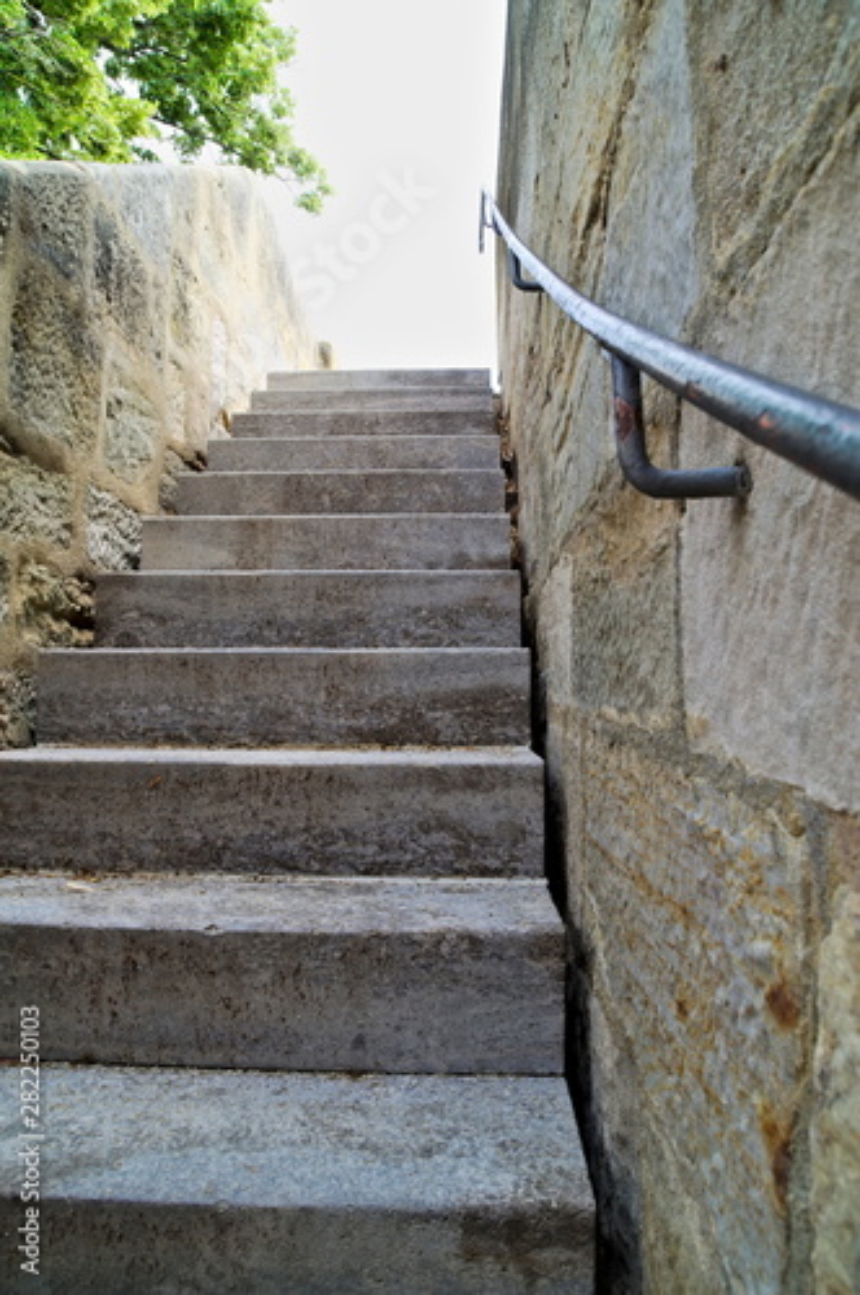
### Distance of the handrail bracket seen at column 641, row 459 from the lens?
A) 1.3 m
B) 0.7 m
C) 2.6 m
B)

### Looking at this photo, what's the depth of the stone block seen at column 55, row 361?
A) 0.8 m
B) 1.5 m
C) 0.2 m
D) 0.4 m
B)

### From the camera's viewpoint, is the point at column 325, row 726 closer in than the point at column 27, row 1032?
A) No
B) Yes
A)

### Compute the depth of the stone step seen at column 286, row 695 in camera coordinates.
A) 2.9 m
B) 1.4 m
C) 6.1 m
B)

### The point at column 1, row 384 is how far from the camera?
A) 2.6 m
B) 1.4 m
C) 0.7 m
B)

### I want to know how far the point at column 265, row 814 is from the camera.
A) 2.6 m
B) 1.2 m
B)

